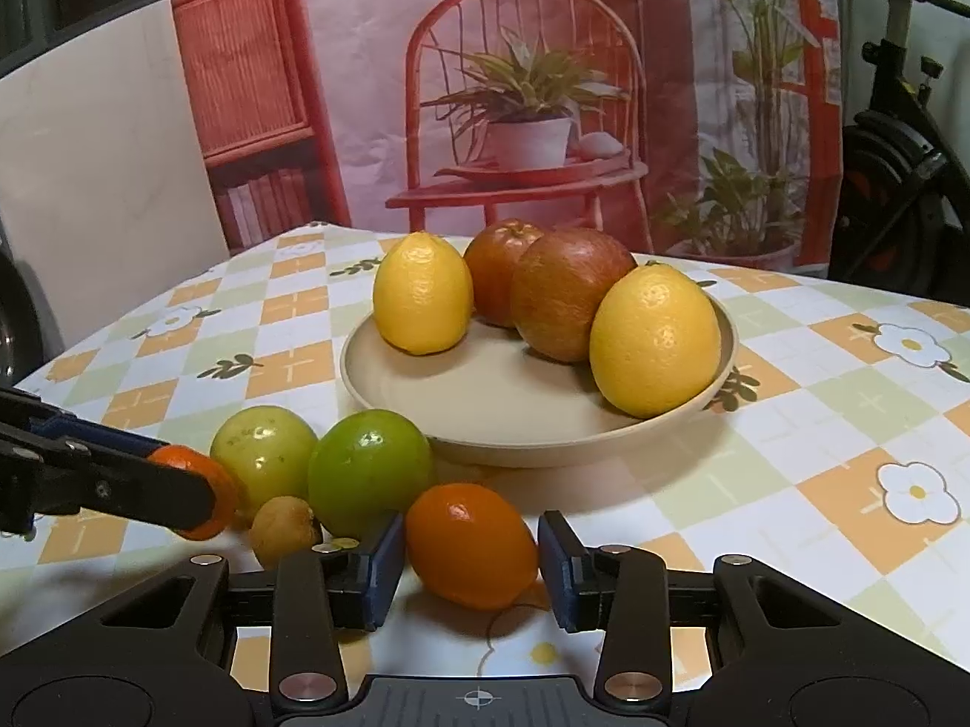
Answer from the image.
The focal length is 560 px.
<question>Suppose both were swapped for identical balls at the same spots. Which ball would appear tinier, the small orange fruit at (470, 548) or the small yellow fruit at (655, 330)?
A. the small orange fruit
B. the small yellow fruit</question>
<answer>B.</answer>
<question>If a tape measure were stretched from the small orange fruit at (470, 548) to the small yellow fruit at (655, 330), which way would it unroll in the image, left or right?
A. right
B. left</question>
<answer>A.</answer>
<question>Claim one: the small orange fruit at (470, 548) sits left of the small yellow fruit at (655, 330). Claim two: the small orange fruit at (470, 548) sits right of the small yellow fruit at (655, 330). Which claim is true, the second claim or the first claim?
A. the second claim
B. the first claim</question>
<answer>B.</answer>
